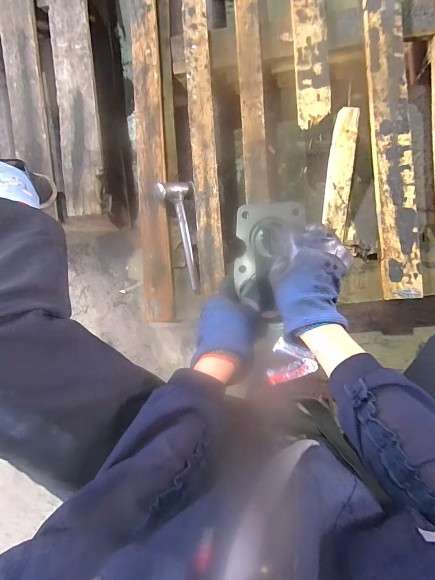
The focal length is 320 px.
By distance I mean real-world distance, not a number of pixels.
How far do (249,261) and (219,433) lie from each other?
230 mm

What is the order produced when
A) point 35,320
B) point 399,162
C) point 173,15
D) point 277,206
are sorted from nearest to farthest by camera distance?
1. point 35,320
2. point 277,206
3. point 399,162
4. point 173,15

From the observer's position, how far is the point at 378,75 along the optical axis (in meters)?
0.568

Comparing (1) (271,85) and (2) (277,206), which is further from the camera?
(1) (271,85)

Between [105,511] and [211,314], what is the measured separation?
229mm

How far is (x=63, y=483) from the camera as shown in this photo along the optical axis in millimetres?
318

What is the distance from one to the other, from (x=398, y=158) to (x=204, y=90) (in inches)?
14.64

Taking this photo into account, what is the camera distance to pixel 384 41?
567 millimetres

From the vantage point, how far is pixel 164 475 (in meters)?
0.297

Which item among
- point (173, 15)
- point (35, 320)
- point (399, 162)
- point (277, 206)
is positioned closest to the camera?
point (35, 320)

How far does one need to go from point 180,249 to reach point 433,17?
0.624 metres

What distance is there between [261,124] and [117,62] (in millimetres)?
427

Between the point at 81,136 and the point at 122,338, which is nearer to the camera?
the point at 81,136

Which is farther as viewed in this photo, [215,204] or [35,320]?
[215,204]

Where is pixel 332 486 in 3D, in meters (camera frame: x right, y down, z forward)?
(0.077, 0.132, 0.212)

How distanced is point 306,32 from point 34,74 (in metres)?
0.531

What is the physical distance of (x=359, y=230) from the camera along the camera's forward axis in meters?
0.585

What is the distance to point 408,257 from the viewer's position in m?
0.557

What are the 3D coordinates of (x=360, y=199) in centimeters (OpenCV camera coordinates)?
(27.0, -17.2, 59.9)

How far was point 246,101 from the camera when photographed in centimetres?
59.1

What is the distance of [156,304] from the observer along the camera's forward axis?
59.4 centimetres

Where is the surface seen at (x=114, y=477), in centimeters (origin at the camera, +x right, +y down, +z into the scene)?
(-9.5, 17.2, 29.1)

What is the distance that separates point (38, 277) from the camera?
39.9 cm
